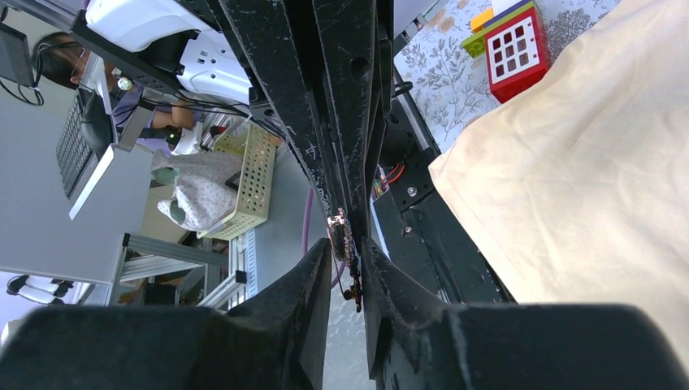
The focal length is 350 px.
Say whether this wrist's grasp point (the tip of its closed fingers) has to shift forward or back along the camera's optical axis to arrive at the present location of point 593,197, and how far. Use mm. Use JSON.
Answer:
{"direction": "forward", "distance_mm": 186}

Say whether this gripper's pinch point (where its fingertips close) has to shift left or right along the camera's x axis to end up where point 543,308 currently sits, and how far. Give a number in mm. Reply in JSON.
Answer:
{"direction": "right", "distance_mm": 20}

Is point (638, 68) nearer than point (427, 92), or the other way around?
point (638, 68)

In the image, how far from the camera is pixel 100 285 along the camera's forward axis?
6.471ft

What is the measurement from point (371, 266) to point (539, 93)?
0.392 m

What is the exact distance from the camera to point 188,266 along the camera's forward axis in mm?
2197

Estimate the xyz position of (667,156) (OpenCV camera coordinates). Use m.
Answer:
(0.279, -0.037, 0.304)

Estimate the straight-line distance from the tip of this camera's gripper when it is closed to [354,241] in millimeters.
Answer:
5

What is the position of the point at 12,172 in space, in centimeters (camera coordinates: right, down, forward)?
(-175.0, -13.8, 181.4)

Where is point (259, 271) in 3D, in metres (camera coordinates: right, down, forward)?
(-0.189, 0.156, 0.751)

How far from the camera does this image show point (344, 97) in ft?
0.442

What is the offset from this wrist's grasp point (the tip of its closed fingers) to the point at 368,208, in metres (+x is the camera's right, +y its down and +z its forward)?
(0.010, -0.014, 0.009)

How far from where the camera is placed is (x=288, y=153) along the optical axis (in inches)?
32.24

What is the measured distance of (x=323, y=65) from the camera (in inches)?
5.28

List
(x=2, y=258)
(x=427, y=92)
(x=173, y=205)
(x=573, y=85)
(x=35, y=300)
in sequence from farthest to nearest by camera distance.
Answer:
1. (x=35, y=300)
2. (x=2, y=258)
3. (x=173, y=205)
4. (x=427, y=92)
5. (x=573, y=85)

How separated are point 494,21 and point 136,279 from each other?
242.4 cm

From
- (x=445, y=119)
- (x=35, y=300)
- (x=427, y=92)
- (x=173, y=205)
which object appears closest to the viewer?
(x=445, y=119)

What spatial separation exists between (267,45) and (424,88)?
1.560 feet

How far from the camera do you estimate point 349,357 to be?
19.46 inches

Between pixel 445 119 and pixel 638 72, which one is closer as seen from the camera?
pixel 638 72

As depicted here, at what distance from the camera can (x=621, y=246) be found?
1.008 feet

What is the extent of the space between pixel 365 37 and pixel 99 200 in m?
2.436

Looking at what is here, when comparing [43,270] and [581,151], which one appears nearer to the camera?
[581,151]

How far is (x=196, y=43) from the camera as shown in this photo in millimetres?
424

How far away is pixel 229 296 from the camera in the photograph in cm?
80.9

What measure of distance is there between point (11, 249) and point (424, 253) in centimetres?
220.3

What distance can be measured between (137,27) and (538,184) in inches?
17.45
